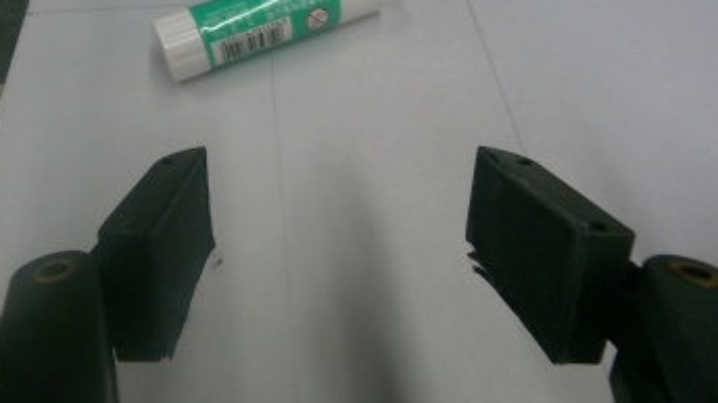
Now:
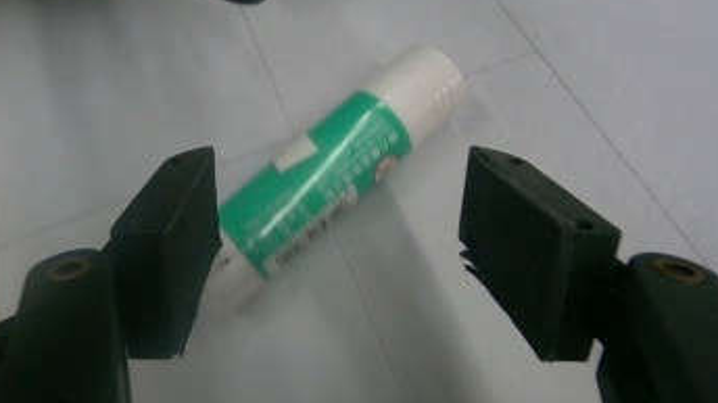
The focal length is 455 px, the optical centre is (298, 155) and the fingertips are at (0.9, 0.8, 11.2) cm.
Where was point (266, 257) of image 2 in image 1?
[214, 41]
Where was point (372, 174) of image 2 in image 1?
[305, 16]
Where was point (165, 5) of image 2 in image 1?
out of view
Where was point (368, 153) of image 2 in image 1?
out of view
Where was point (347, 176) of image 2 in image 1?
[286, 8]
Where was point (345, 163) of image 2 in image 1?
[288, 0]
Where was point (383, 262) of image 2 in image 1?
[300, 101]
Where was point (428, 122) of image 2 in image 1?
[359, 3]
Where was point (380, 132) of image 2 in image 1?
out of view
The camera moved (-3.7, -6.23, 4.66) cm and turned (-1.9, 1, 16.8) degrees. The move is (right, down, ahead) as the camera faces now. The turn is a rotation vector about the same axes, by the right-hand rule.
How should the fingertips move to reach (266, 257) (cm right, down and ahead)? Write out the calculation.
Match in image 1: (214, 41)
Lens distortion: small
Without the rotation = (214, 41) rotated by (1.9, -1, -16.8) degrees = (173, 55)
Parallax in y = 55 - 257 = -202 px
Pixels from centre = 55 - 155 = -100 px
Depth = (focal length · move down - pixels from centre · move ahead) / parallax = (455 · (-6.23) - (-100) · 4.66) / (-202) = (-2834.65 - (-466)) / (-202) = -2368.65 / (-202) = 11.7 cm
Right of the camera = (x - centre x) · depth / focal length = (266 - 298) · 11.7 / 455 = -0.8 cm
Down from the camera = (y - centre y) · depth / focal length = (257 - 155) · 11.7 / 455 = 2.6 cm
From the fingertips = (right, down, depth) - fingertips = (-0.8, 2.6, 11.7) - (0.9, 0.8, 11.2) = (-1.7, 1.8, 0.5) cm
Between the fingers? no
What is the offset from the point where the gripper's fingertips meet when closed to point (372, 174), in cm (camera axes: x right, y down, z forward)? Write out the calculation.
Match in image 1: (305, 16)
Lens distortion: small
Without the rotation = (305, 16) rotated by (1.9, -1, -16.8) degrees = (254, 5)
Parallax in y = 5 - 174 = -169 px
Pixels from centre = 5 - 155 = -150 px
Depth = (focal length · move down - pixels from centre · move ahead) / parallax = (455 · (-6.23) - (-150) · 4.66) / (-169) = (-2834.65 - (-699)) / (-169) = -2135.65 / (-169) = 12.6 cm
Right of the camera = (x - centre x) · depth / focal length = (372 - 298) · 12.6 / 455 = 2.0 cm
Down from the camera = (y - centre y) · depth / focal length = (174 - 155) · 12.6 / 455 = 0.5 cm
From the fingertips = (right, down, depth) - fingertips = (2.0, 0.5, 12.6) - (0.9, 0.8, 11.2) = (1.1, -0.3, 1.4) cm
Between the fingers? maybe
